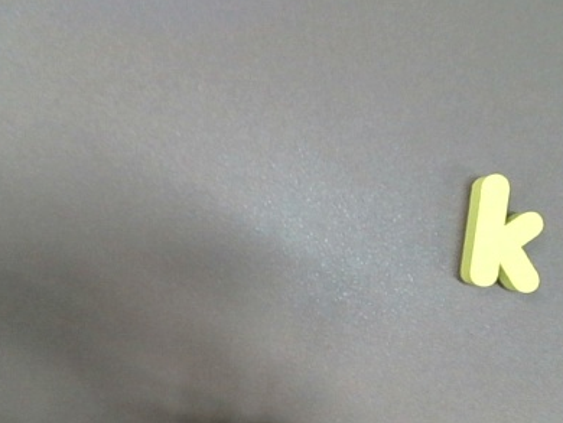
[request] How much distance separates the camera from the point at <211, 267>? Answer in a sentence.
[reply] The camera is 0.161 meters from the point at <211, 267>.
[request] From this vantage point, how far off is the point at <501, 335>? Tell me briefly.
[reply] Roughly 0.170 meters from the viewpoint.
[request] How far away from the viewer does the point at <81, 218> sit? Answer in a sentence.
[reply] The depth is 0.157 meters.
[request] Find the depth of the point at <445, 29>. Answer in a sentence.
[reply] The camera is 0.174 meters from the point at <445, 29>.
